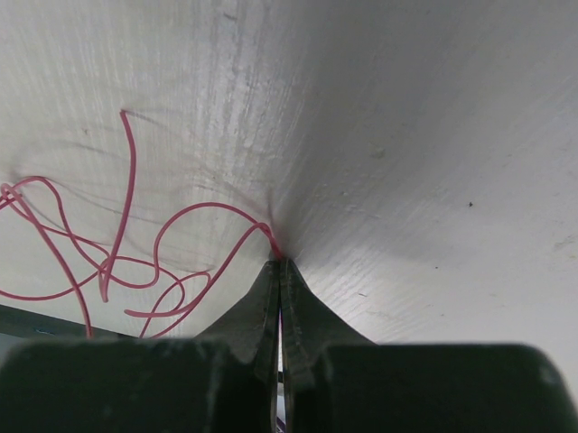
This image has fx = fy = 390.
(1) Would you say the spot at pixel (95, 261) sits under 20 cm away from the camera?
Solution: Yep.
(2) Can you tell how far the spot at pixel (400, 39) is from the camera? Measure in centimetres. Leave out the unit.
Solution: 6.8
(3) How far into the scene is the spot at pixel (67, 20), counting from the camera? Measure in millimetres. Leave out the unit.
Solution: 74
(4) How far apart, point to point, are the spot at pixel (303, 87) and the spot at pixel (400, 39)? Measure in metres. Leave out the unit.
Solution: 0.021
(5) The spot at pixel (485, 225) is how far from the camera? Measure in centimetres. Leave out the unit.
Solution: 10.9
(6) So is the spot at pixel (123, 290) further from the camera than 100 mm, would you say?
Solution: Yep.
